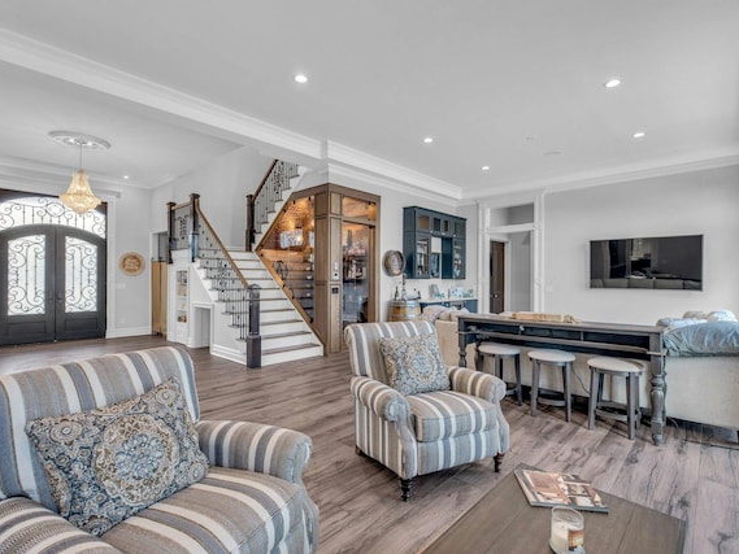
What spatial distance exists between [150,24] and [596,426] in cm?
479

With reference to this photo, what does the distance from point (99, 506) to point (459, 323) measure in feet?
11.2

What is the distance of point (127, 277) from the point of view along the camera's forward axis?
28.1 ft

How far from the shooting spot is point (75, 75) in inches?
129

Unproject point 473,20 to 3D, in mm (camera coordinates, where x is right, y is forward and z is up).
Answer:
(747, 2792, 1852)

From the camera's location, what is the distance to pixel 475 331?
407 cm

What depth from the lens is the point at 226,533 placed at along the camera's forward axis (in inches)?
47.4

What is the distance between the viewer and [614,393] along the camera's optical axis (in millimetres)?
3579

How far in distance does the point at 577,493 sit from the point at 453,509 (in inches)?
32.1

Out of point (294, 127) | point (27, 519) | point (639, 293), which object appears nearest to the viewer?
point (27, 519)

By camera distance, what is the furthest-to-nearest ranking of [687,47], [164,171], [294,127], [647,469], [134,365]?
[164,171], [294,127], [687,47], [647,469], [134,365]

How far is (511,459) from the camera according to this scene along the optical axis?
275cm

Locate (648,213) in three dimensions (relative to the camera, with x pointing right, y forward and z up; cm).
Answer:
(443, 618, 101)

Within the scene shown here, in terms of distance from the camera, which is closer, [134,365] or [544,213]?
[134,365]

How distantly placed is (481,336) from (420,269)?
346 cm

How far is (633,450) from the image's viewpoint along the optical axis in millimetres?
2908

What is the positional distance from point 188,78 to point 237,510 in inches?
145

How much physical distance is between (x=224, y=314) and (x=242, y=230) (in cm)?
270

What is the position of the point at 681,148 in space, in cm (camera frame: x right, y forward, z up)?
(437, 546, 180)

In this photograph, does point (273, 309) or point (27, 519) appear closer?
point (27, 519)

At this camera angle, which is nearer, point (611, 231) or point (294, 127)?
point (294, 127)

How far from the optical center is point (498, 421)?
253 centimetres

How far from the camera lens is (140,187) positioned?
8805 mm
